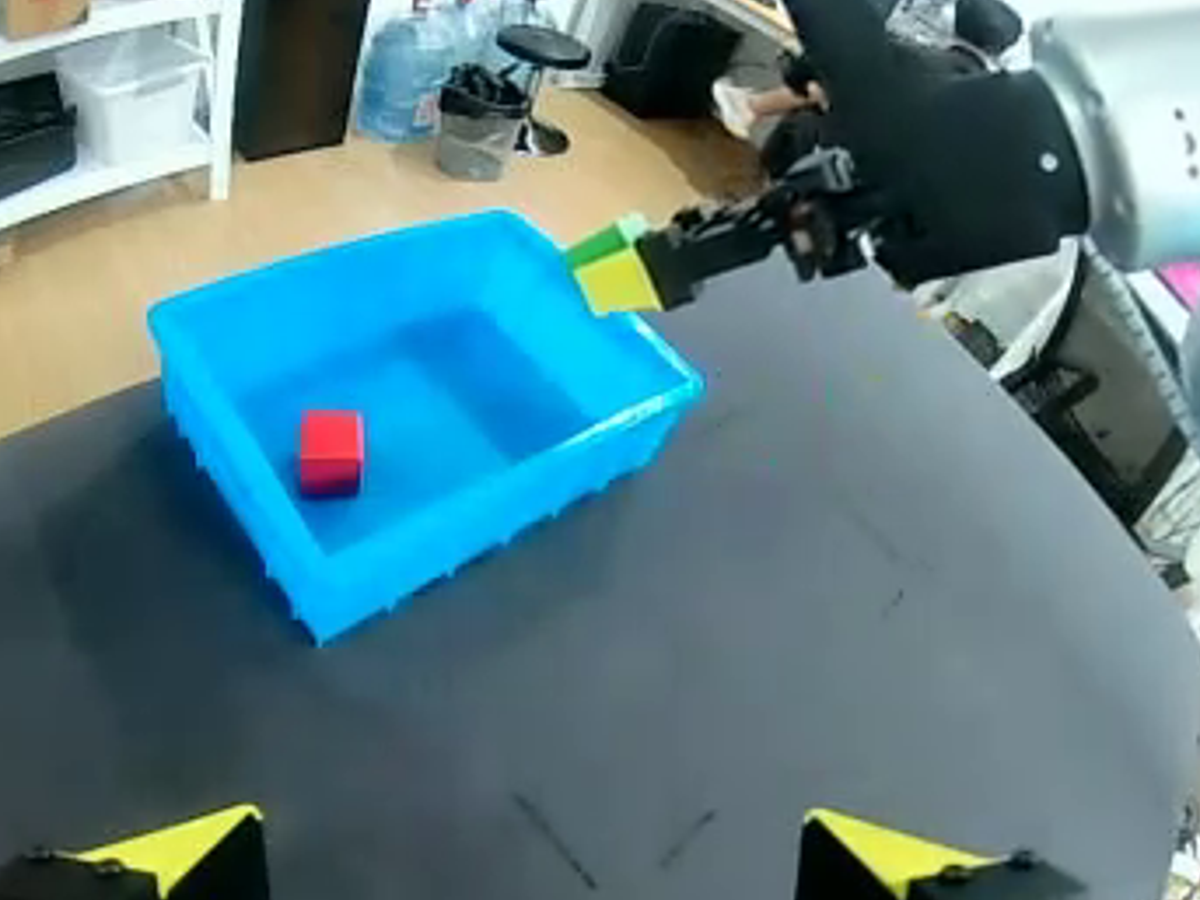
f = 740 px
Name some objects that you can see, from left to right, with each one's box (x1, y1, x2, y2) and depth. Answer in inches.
- blue plastic bin: [147, 210, 703, 641]; 16.2 in
- red cube: [297, 410, 364, 497]; 12.8 in
- trash can: [434, 67, 528, 182]; 68.5 in
- black case: [602, 4, 738, 119]; 91.2 in

